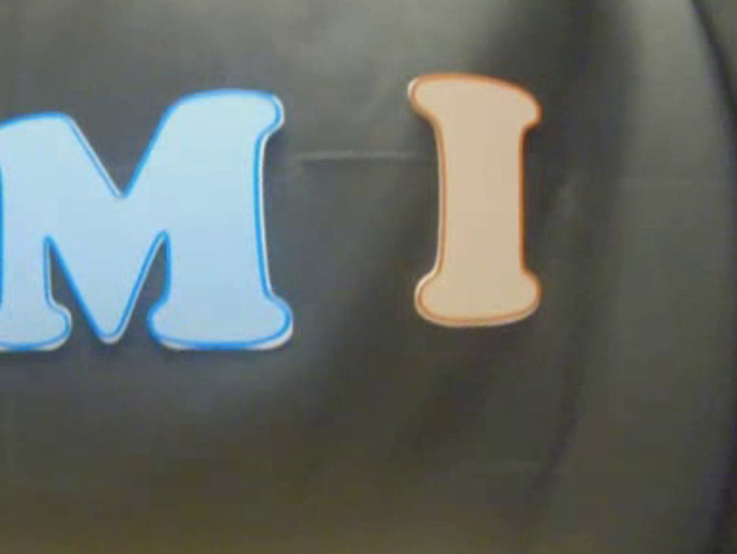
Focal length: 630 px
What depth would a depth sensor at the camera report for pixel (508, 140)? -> I'd estimate 69.5 cm.
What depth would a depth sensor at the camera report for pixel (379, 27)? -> I'd estimate 66.2 cm.
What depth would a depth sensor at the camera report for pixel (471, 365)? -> I'd estimate 67.7 cm.
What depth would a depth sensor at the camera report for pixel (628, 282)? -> I'd estimate 71.6 cm.
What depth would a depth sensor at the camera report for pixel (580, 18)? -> I'd estimate 74.0 cm.
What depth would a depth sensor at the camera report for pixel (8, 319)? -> I'd estimate 53.9 cm.
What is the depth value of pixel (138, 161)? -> It's about 58.5 cm away.
